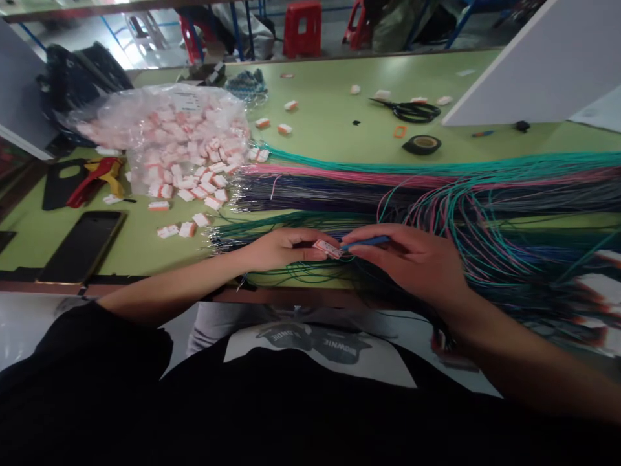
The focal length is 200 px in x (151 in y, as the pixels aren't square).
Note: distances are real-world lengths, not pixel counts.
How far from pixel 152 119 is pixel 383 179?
1.553 ft

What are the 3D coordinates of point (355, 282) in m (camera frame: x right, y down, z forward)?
(0.057, 0.089, 0.296)

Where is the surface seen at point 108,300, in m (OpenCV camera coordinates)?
(-0.223, 0.100, 0.187)

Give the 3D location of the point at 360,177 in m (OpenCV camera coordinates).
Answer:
(0.087, -0.135, 0.400)

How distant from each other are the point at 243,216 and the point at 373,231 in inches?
8.66

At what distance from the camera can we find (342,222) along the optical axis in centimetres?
34.4

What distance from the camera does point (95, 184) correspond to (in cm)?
32.6

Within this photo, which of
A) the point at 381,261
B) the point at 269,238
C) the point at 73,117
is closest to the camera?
the point at 381,261

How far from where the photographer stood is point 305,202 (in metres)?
0.36

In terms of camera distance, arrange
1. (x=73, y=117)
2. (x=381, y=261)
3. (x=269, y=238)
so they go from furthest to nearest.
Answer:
(x=73, y=117)
(x=269, y=238)
(x=381, y=261)

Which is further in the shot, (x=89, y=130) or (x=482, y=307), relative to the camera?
(x=89, y=130)

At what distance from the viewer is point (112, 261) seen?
269mm

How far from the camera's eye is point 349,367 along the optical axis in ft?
0.61

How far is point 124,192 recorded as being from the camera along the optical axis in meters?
0.33

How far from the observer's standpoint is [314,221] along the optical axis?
0.34 metres

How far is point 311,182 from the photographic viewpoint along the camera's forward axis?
378mm

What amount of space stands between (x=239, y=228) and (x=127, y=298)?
0.614 ft

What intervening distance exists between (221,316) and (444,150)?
2.100ft

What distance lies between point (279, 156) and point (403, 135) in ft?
0.90

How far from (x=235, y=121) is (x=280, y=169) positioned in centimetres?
20.7

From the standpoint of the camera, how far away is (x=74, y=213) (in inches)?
11.41

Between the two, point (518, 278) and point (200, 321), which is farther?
point (200, 321)
